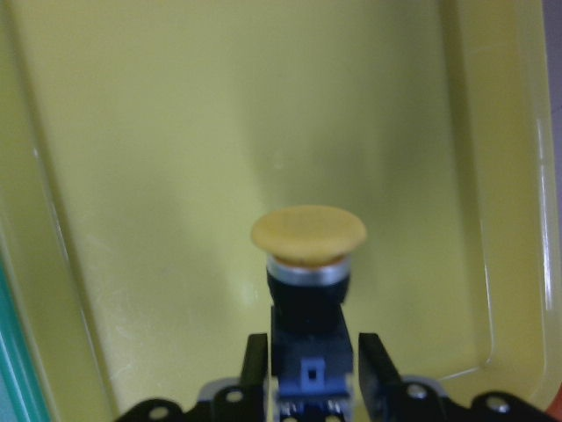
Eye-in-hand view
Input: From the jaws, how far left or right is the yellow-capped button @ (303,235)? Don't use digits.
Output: Four millimetres left.
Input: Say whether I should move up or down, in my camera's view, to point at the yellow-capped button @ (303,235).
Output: Up.
